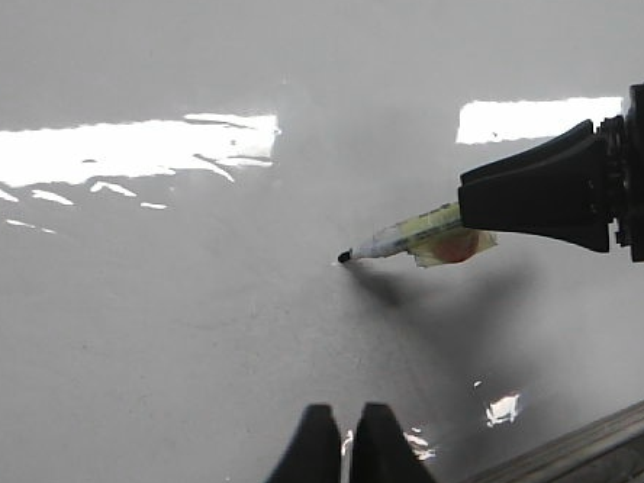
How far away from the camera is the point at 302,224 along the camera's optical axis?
38.4 cm

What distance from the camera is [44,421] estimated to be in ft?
0.961

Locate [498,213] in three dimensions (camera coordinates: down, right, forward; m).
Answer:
(-0.013, 0.084, 0.340)

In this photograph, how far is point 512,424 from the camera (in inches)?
16.30

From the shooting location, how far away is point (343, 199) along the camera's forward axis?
0.403 m

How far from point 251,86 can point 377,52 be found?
98mm

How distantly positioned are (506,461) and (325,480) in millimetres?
346

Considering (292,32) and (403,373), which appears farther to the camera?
(292,32)

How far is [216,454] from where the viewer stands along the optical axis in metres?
0.321

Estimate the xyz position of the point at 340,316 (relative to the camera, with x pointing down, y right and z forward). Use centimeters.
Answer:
(4.0, 1.0, 37.7)

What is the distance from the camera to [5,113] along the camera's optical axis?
325 mm

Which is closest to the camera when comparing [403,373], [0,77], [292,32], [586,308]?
[0,77]

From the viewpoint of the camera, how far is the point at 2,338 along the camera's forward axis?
29.6 cm

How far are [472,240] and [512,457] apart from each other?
0.136m

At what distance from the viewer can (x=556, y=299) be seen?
1.527 ft

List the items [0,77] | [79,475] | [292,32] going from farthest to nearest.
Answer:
[292,32] > [0,77] > [79,475]

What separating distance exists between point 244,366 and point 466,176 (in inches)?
5.61

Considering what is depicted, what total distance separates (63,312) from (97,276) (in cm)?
2.2

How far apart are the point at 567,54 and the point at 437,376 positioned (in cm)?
29.7

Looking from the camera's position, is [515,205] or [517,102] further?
[517,102]

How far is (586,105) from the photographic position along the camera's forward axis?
545 millimetres

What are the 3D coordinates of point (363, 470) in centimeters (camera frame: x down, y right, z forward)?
(3.0, 0.5, 9.2)

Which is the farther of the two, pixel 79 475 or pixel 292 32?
pixel 292 32
